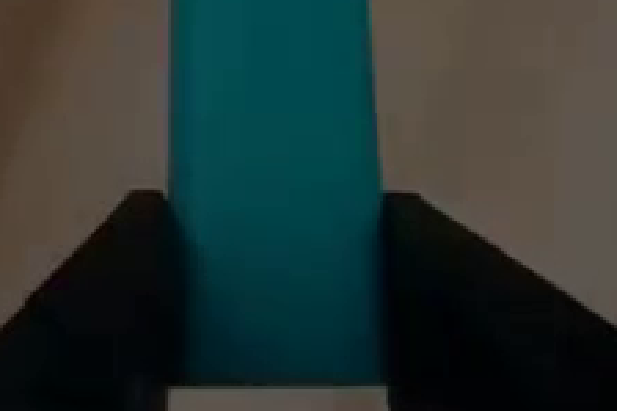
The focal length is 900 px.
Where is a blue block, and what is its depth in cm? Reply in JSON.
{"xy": [276, 194], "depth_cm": 9.8}
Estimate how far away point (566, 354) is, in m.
0.067
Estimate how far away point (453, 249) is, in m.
0.089
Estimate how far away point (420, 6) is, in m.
0.265
